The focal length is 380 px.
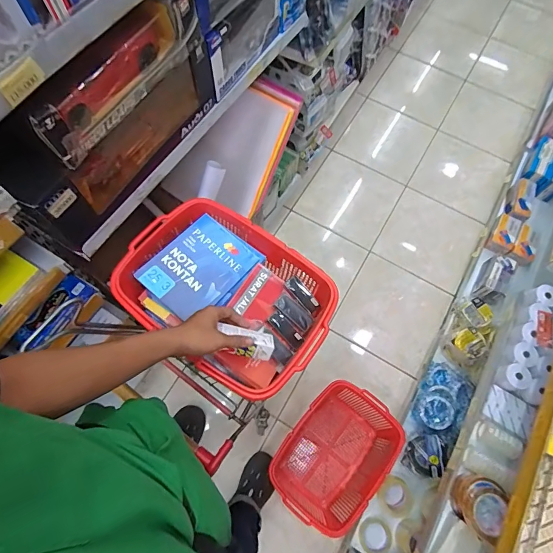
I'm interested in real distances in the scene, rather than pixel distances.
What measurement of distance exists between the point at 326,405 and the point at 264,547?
19.04 inches

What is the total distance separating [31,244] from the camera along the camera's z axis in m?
0.740

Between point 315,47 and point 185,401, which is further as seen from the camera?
point 185,401

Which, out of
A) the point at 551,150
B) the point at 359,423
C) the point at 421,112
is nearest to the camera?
the point at 359,423

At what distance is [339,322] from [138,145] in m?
0.988

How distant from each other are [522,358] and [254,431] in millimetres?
861

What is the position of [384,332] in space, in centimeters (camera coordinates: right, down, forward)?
(42.8, 22.3, 151.3)

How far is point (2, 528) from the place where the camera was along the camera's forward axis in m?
0.225

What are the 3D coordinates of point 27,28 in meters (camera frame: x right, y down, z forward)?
(-0.311, -0.309, 0.475)

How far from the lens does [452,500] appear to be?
0.895 m

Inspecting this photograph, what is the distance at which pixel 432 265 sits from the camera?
161.2 cm

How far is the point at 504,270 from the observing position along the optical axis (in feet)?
4.452

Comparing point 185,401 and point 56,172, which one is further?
point 185,401

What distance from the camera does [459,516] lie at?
866 millimetres

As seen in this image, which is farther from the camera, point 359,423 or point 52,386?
point 359,423

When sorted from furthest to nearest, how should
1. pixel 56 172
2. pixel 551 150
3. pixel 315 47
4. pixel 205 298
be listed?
pixel 551 150, pixel 315 47, pixel 205 298, pixel 56 172

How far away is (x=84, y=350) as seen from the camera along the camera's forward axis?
0.490 m

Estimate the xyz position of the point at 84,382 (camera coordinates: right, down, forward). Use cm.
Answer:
(-24.1, 13.3, 47.9)

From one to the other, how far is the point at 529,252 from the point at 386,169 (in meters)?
0.696

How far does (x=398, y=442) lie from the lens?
3.899ft

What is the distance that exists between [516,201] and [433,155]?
459 millimetres

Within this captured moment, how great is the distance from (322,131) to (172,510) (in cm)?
154.4

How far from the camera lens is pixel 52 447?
1.056 ft
